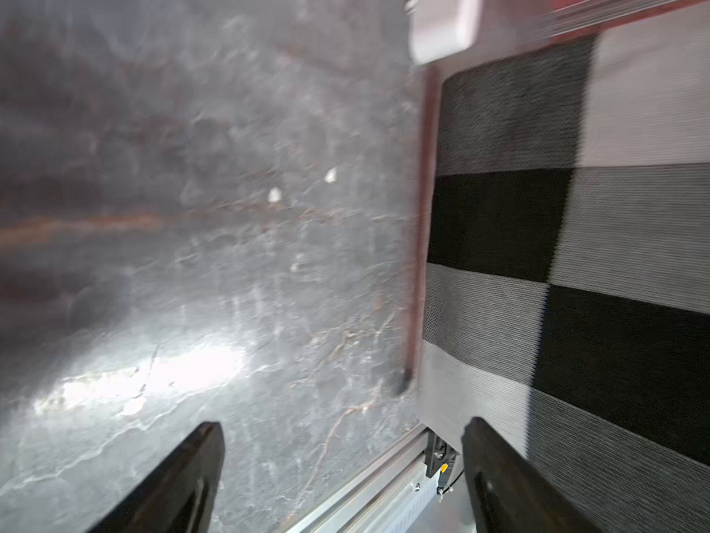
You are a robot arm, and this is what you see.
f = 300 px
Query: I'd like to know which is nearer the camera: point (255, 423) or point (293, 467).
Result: That would be point (255, 423).
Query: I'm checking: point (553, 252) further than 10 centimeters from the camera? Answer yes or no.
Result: Yes
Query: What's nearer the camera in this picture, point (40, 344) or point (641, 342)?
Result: Point (40, 344) is nearer.
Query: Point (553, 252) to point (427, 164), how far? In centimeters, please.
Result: About 13.8 centimeters, straight-line.
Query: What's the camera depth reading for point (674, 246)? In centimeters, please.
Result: I'd estimate 17.9 centimeters.
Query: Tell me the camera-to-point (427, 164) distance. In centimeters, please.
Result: Around 30.1 centimeters.
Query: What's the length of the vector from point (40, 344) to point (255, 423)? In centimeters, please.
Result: Somewhere around 11.2 centimeters.
